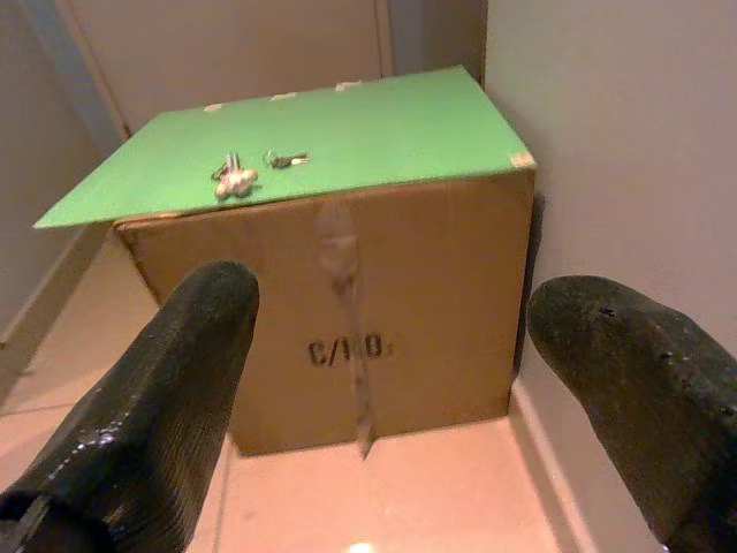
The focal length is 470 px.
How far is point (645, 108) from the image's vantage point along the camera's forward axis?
34.7 cm

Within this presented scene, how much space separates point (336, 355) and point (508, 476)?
13.32 inches

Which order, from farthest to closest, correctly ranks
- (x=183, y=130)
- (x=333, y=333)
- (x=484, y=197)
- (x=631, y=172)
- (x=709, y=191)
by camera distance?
(x=183, y=130), (x=333, y=333), (x=484, y=197), (x=631, y=172), (x=709, y=191)

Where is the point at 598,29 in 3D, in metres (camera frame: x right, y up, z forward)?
(0.197, 0.206, 0.392)

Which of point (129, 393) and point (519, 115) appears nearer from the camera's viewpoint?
point (129, 393)

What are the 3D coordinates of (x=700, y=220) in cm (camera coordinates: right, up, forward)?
(22.3, 3.4, 30.7)

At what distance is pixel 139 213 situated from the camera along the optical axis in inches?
21.37

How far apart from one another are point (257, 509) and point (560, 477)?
1.520 ft

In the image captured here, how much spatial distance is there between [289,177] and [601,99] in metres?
0.34

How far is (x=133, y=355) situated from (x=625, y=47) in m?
0.42

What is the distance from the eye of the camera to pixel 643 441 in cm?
7.3

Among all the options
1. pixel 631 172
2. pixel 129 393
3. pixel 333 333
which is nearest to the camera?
pixel 129 393

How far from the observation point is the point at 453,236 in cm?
55.1

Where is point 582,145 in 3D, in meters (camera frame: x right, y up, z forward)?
(0.211, 0.123, 0.453)

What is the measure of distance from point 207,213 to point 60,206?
22.0cm

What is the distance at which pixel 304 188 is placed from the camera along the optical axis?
1.752 ft

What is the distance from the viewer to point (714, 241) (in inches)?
11.70

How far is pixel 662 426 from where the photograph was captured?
0.223 feet

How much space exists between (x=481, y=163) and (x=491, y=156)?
0.064 ft

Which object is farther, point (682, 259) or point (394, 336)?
point (394, 336)

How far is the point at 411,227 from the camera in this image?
1.777 ft

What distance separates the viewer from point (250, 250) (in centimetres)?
55.4

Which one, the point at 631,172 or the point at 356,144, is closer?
the point at 631,172
